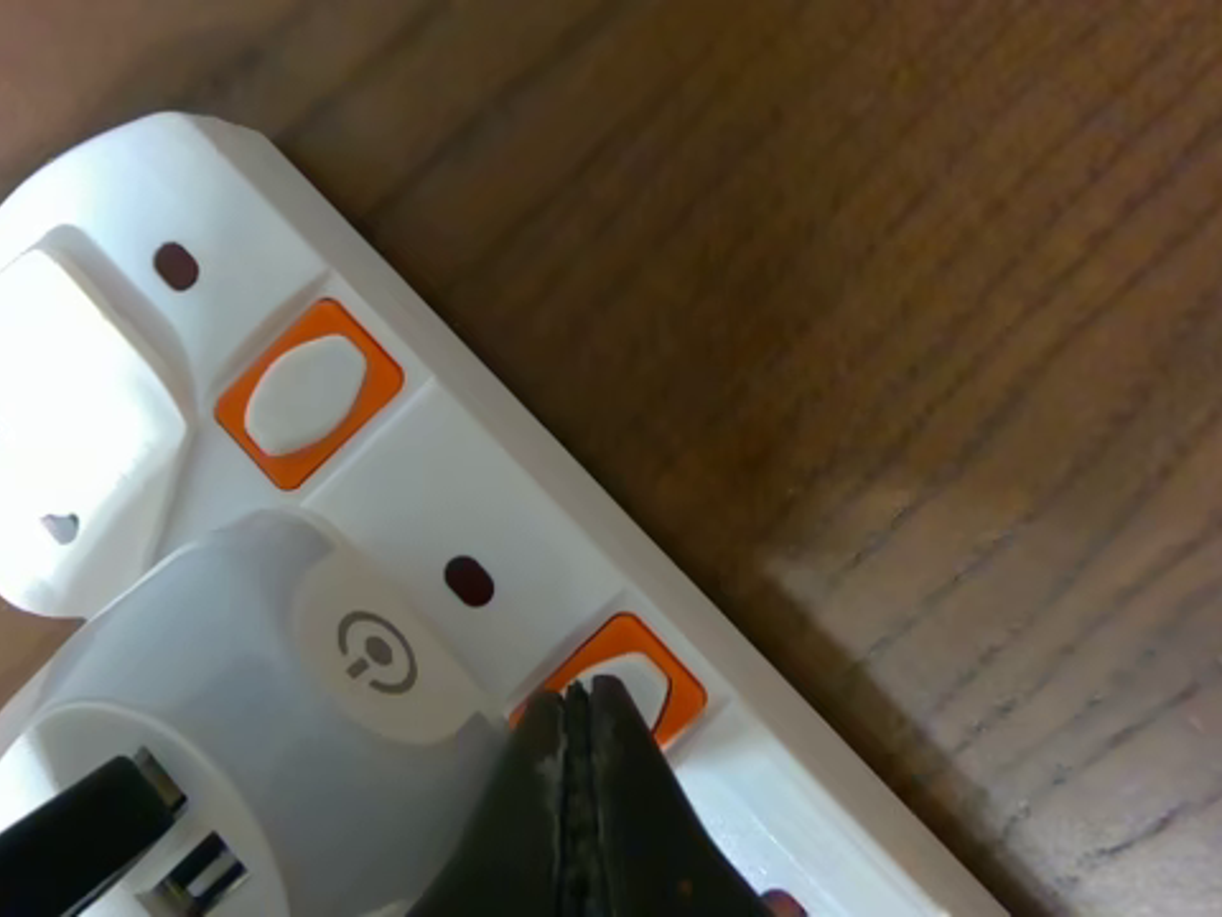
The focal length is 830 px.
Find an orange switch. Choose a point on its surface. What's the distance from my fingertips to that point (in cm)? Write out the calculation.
Where the fingertips would meet: at (535, 756), depth ≈ 9.5 cm
Orange switch: at (322, 380), depth ≈ 10.1 cm
Forward = object depth - fingertip depth = 10.1 - 9.5 = 0.6 cm
Right of the fingertips ≈ -2.6 cm
Down from the fingertips ≈ -4.4 cm
Total distance = sqrt(forward^2 + right^2 + down^2) = sqrt(0.6^2 + (-2.6)^2 + (-4.4)^2) = 5.1 cm
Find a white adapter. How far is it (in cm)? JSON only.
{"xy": [44, 436], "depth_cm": 10.8}
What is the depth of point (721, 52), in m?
0.102
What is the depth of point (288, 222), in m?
0.102
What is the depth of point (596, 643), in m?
0.099
